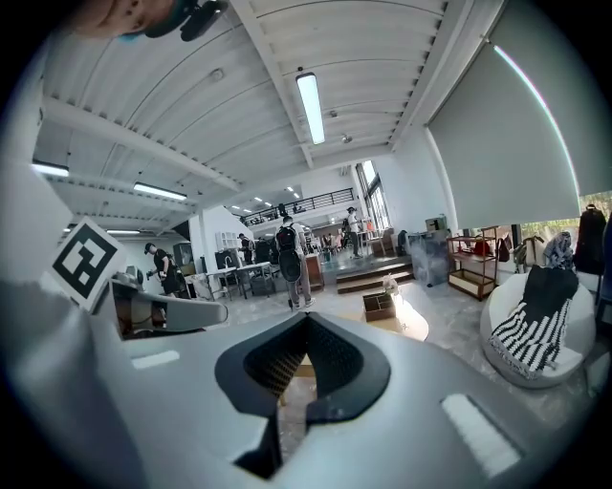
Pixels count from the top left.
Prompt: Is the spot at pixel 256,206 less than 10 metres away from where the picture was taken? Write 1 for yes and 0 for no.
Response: 1

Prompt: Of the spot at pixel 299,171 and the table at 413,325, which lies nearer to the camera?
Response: The table at 413,325

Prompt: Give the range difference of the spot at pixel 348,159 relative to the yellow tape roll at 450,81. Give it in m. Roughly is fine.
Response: Yellow tape roll not found

